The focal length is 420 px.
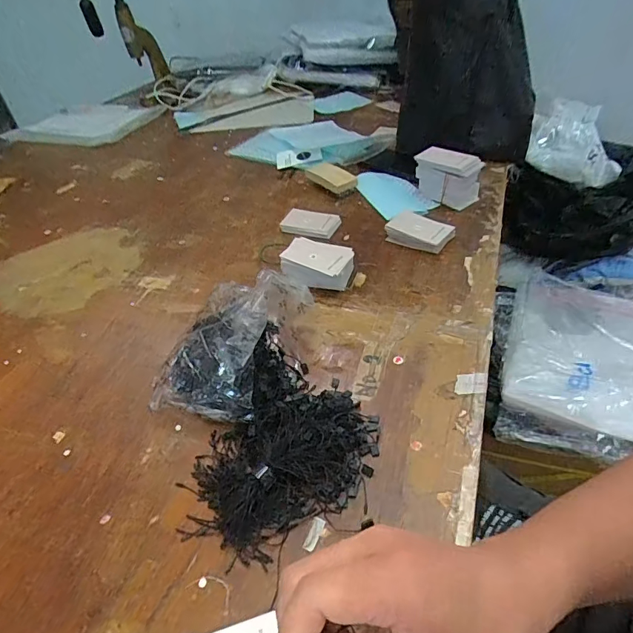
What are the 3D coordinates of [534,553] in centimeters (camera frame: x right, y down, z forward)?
(12.0, 13.0, 23.4)

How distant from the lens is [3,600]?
0.307 meters

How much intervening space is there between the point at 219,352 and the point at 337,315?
157 mm

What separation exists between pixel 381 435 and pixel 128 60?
4.210 ft

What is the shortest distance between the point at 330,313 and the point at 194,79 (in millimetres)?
1078

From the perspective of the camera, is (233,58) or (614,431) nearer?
(614,431)

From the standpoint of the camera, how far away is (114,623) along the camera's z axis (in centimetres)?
29.0

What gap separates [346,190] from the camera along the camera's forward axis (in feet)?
2.362

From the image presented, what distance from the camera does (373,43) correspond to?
3.667 ft

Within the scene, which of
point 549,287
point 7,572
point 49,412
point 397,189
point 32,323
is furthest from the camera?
point 549,287

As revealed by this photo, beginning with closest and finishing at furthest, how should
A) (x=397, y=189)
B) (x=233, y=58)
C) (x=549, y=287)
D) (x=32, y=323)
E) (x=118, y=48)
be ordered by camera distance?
(x=32, y=323) → (x=397, y=189) → (x=549, y=287) → (x=118, y=48) → (x=233, y=58)

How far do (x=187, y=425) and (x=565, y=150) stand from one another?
115.1 cm

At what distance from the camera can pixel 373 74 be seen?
1130 mm

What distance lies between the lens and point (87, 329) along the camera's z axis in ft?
1.722

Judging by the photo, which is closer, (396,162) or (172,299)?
(172,299)

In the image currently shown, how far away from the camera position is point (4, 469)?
15.26 inches

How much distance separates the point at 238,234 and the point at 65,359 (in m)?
0.296

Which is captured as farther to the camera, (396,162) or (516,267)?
(516,267)

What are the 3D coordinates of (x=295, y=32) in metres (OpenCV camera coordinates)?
(-0.056, -0.751, 1.125)

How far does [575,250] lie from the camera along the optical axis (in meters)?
1.096

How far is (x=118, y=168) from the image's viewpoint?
89.4 cm

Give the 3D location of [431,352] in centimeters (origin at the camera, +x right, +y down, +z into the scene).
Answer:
(12.2, 3.8, 44.8)

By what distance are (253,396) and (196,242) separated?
1.155 feet
